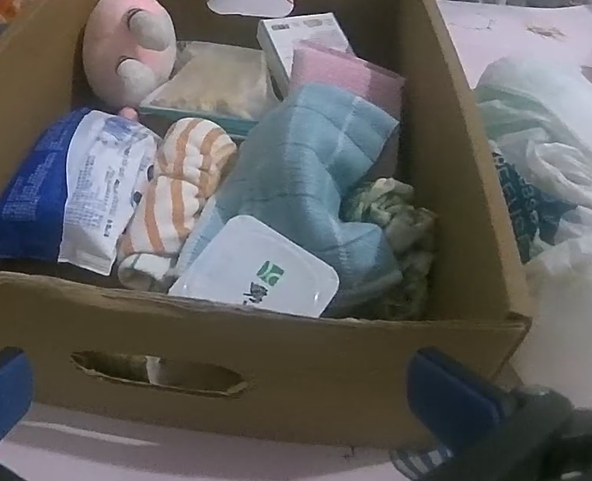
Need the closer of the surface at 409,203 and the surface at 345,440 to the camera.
the surface at 345,440
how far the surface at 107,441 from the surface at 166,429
Somewhere around 3.2cm.
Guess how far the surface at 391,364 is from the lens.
22.3cm from the camera.
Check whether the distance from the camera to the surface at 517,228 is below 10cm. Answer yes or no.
No
